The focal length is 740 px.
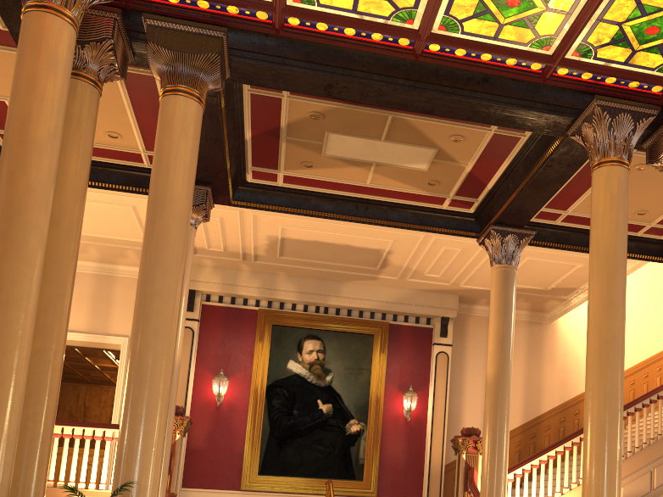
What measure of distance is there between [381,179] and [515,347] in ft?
22.0

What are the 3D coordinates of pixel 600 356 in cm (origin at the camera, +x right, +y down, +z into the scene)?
(242, 93, 636)

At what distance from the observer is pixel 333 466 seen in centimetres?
1360

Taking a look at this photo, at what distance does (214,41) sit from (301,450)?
345 inches

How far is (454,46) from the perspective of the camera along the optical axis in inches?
275

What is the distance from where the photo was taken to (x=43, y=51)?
5.79m

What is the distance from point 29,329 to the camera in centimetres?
526

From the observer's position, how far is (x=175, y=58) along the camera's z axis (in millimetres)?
6738

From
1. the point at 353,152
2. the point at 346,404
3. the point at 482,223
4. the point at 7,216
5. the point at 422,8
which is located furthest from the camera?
the point at 346,404

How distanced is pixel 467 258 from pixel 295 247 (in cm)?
291

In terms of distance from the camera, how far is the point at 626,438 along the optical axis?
42.9 feet

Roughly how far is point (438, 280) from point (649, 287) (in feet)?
17.5

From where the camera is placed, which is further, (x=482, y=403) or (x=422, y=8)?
(x=482, y=403)

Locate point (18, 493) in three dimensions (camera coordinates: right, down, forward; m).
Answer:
(-2.29, 1.81, 5.55)

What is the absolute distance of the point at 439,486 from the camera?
1355 cm

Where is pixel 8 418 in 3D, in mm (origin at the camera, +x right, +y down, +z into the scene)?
(-2082, 1118, 4996)

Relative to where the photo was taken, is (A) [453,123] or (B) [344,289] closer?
(A) [453,123]

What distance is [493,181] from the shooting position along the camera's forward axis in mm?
9475

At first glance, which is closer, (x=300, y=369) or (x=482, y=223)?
(x=482, y=223)

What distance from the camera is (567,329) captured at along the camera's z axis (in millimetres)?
15221

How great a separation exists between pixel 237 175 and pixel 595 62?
4734 millimetres

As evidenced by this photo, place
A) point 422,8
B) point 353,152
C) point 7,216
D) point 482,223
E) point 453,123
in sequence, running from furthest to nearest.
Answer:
1. point 482,223
2. point 353,152
3. point 453,123
4. point 422,8
5. point 7,216

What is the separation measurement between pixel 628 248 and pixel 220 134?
19.9 ft
